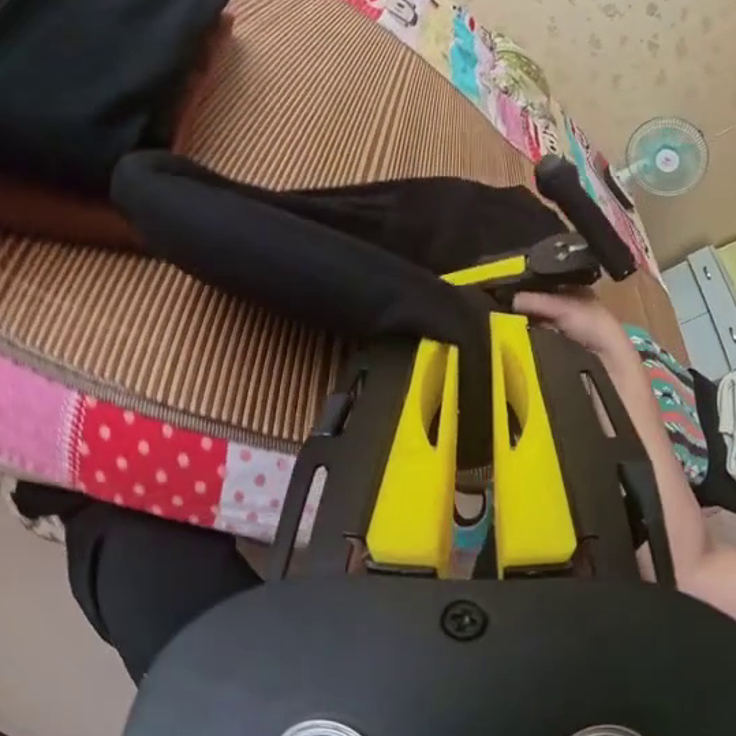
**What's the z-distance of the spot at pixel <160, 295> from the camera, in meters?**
Approximately 0.277 meters

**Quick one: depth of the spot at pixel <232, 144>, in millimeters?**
Approximately 350 millimeters

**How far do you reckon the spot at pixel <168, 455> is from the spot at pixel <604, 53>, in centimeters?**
Approximately 183.9 centimeters

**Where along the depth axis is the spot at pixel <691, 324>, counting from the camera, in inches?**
Approximately 68.9 inches

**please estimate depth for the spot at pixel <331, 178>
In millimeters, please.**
Approximately 411 millimeters

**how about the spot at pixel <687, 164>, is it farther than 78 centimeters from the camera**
Yep

